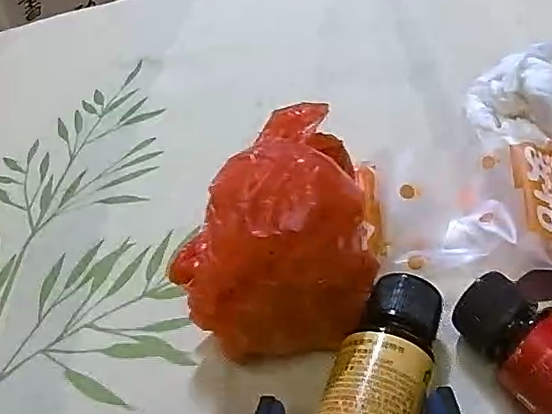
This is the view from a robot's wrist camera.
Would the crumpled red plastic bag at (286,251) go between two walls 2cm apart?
no
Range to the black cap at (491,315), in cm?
Maybe 13.0cm.
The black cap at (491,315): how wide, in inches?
Close to 0.7in.
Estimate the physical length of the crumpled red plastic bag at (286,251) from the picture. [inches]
That's around 2.6in.
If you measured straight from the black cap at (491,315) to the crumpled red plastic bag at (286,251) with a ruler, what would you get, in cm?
Just about 5.3cm.
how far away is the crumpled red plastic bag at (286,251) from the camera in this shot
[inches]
Its depth is about 4.5in.
